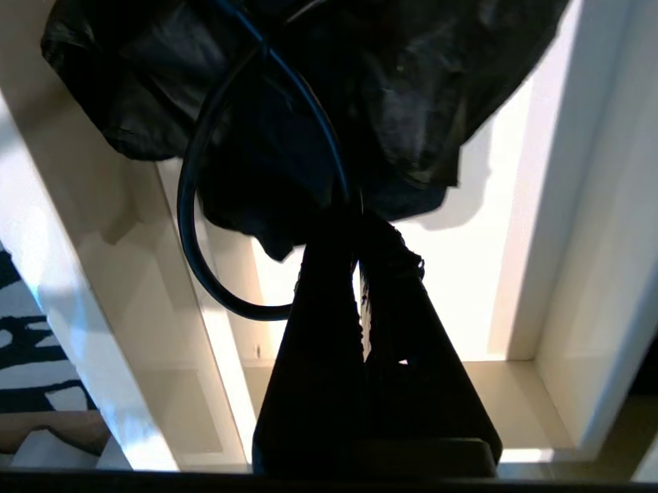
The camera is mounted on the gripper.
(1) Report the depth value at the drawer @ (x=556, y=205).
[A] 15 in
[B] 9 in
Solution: [B]
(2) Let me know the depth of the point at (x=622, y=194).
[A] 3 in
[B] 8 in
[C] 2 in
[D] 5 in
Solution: [B]
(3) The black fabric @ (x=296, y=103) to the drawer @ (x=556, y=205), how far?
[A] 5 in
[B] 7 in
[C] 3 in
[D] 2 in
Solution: [B]
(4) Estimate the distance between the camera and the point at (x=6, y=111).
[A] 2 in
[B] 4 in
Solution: [B]
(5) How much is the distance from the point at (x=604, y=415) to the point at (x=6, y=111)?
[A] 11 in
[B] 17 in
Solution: [A]
